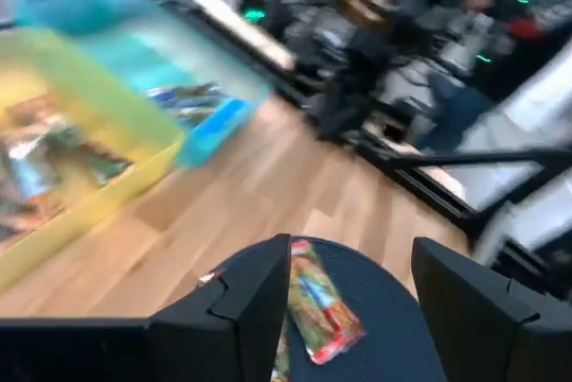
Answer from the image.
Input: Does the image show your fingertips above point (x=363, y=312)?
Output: yes
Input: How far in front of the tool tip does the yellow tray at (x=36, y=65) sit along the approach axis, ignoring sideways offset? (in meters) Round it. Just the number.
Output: 0.30
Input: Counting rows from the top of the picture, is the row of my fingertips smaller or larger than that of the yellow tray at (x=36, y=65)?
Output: larger
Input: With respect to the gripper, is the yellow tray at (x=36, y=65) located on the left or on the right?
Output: left
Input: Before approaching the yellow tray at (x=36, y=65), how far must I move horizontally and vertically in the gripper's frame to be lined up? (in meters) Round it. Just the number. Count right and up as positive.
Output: -0.33, 0.06
